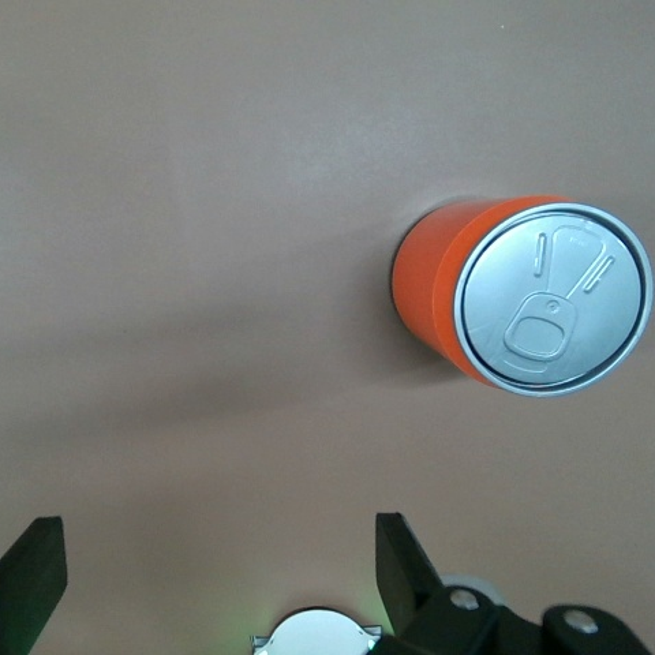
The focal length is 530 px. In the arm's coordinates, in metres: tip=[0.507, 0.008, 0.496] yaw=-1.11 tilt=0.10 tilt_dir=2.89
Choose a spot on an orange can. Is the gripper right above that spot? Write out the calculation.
Orange can: pixel (527, 289)
Spot straight below the gripper: (269, 301)
Error right in the image: about 0.224 m
Error up in the image: about 0.036 m
Image right, in the arm's axes = (cos(yaw), sin(yaw)) = (cos(-1.11), sin(-1.11)) = (0.445, -0.896)
Image up, in the arm's axes = (-sin(yaw), cos(yaw)) = (0.896, 0.445)
Move = error right * image right + error up * image up = 0.224 * (0.445, -0.896) + 0.036 * (0.896, 0.445) = (0.132, -0.185) m
Target = tip + move = (0.507, 0.008) + (0.132, -0.185) = (0.639, -0.177) m
Length of the move = sqrt(0.132^2 + (-0.185)^2) = 0.227 m
Lined up (within 0.02 m)? 0.227 >= 0.02, so no
